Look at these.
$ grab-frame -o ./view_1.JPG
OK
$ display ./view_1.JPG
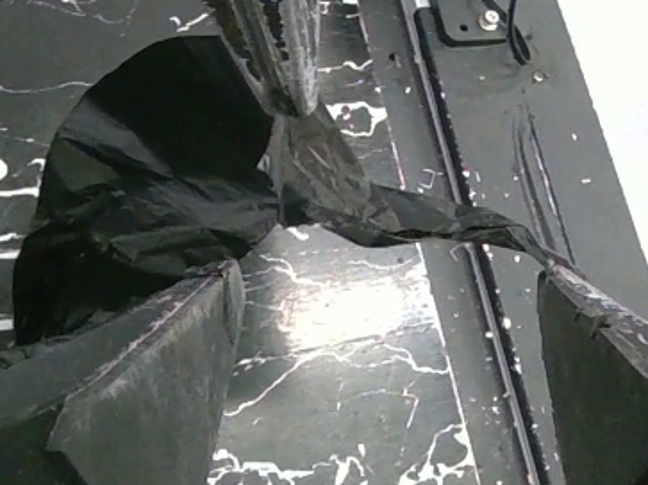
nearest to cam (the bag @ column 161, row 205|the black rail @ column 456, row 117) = The bag
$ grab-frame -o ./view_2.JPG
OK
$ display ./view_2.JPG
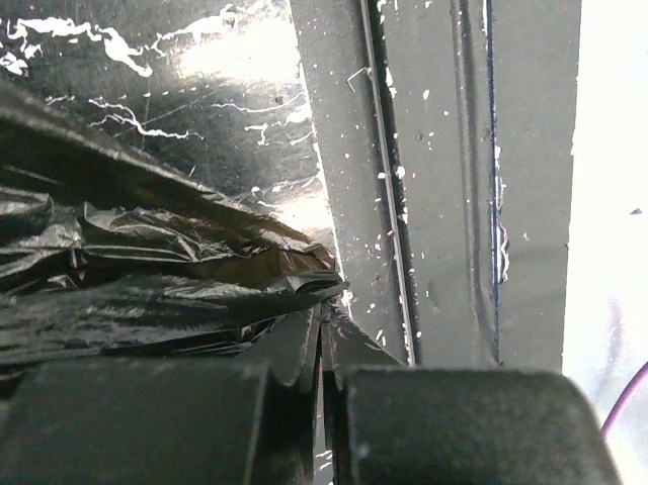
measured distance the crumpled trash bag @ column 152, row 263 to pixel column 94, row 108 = 7 cm
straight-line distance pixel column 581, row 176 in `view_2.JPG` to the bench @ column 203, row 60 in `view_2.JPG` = 24 cm
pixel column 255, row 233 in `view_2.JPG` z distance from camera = 20 cm
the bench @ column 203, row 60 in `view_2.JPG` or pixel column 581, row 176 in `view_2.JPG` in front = The bench @ column 203, row 60 in `view_2.JPG`
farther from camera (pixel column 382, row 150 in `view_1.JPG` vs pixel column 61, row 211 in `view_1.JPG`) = Pixel column 382, row 150 in `view_1.JPG`
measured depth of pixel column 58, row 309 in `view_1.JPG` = 37 cm
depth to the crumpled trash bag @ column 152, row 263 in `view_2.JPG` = 18 cm
